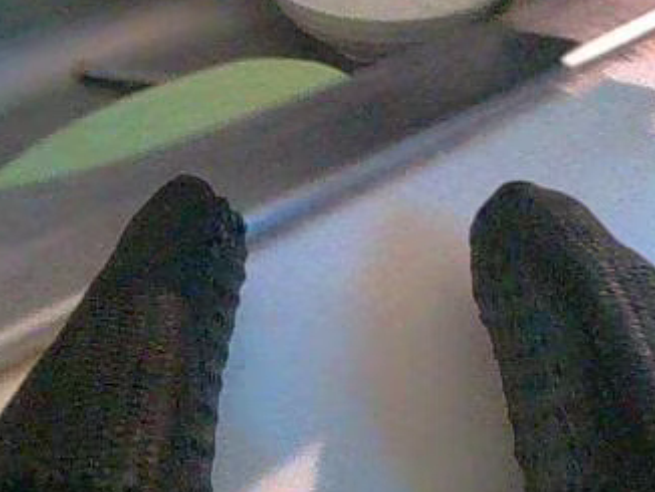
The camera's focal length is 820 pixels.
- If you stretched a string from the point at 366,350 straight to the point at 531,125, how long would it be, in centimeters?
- I'd say 5.8 centimeters.
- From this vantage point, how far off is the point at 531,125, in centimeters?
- I'd estimate 14.5 centimeters.
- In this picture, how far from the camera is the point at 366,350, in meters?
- 0.111 meters, roughly.
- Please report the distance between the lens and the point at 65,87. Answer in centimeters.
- Close to 48.1 centimeters.
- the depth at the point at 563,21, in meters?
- 0.168 meters, roughly.
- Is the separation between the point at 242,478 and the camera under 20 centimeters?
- Yep
